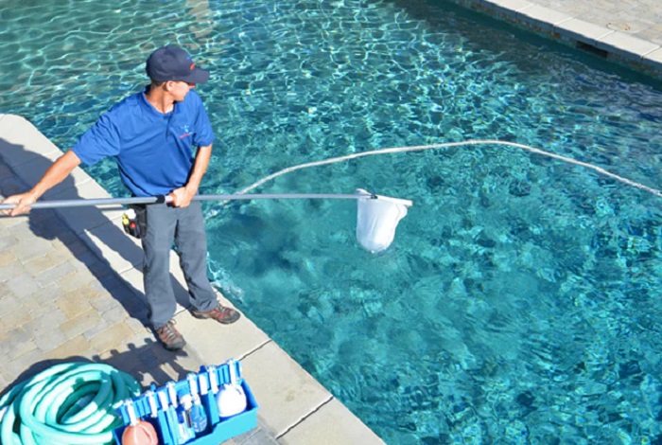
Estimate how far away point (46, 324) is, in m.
4.695
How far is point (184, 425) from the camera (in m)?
3.547
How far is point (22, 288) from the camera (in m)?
5.016
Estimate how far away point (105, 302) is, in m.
4.875
